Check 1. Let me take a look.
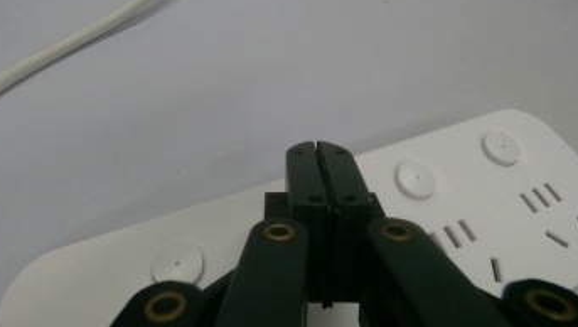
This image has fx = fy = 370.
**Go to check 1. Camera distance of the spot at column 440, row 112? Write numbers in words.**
Nineteen centimetres

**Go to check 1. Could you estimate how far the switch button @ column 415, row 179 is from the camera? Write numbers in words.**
Thirteen centimetres

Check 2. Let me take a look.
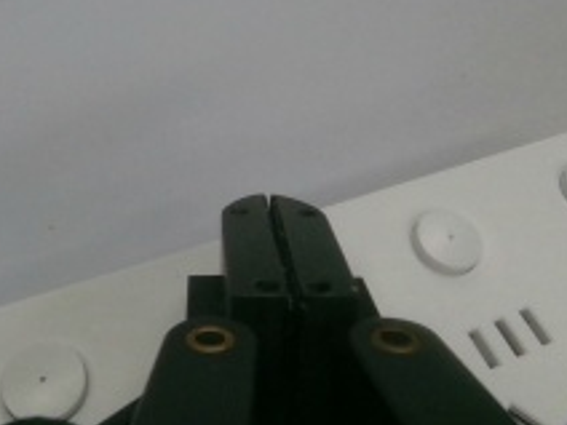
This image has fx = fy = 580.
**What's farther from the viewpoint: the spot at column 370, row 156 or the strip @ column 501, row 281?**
The spot at column 370, row 156

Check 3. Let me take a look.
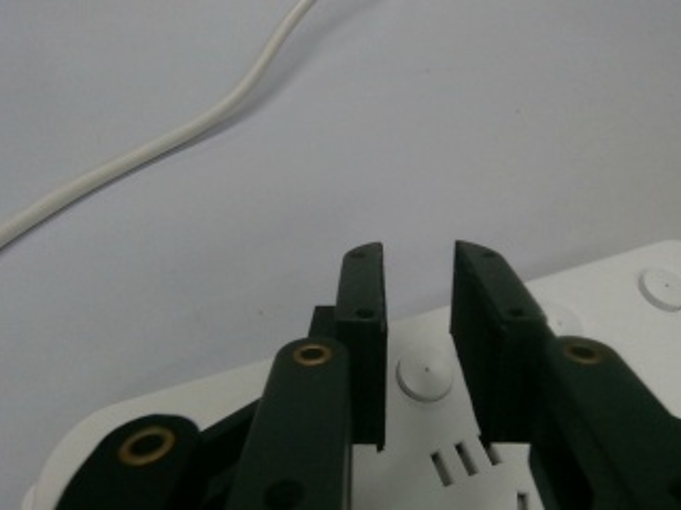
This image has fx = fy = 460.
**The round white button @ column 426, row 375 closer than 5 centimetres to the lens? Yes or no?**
No

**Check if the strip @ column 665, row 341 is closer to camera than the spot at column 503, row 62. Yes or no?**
Yes

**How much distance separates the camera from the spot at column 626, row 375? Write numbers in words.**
Six centimetres

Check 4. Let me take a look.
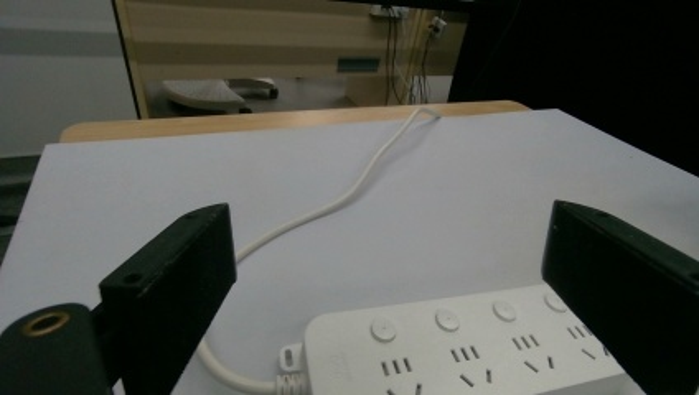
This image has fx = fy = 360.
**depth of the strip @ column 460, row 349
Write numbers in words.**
Twenty centimetres

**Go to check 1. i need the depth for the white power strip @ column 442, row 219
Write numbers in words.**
Twelve centimetres

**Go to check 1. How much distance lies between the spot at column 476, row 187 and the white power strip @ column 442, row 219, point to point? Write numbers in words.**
Two centimetres

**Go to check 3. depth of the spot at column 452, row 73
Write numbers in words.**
Twenty-six centimetres

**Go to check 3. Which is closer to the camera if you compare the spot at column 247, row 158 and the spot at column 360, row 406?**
The spot at column 360, row 406

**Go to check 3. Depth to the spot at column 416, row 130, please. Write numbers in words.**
Twenty-three centimetres

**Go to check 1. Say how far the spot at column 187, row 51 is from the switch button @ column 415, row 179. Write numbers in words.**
Thirteen centimetres

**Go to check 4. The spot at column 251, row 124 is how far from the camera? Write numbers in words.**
Forty-nine centimetres

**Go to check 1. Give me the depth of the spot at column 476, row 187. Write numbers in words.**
Thirteen centimetres

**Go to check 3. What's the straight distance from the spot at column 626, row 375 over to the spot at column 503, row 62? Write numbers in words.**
Twenty-six centimetres

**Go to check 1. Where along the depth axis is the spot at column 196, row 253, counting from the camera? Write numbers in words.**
Ten centimetres

